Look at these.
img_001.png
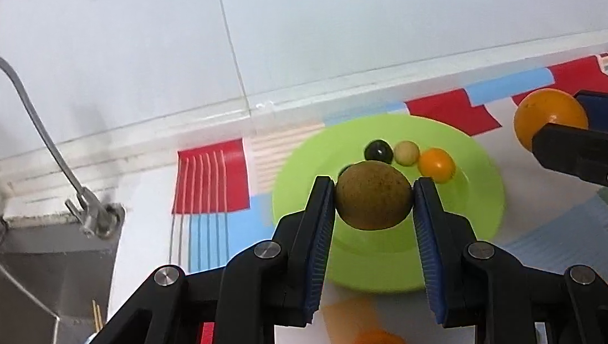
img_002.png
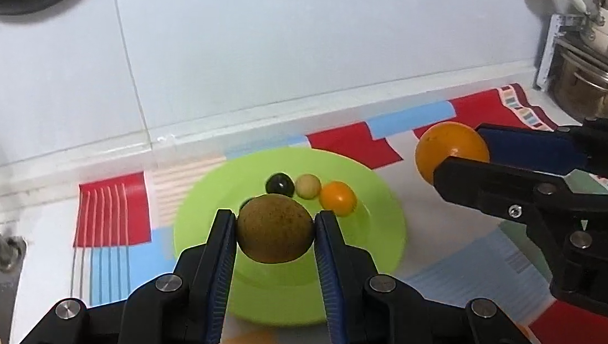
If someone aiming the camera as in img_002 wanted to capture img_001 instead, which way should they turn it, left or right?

left

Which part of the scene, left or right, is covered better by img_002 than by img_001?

right

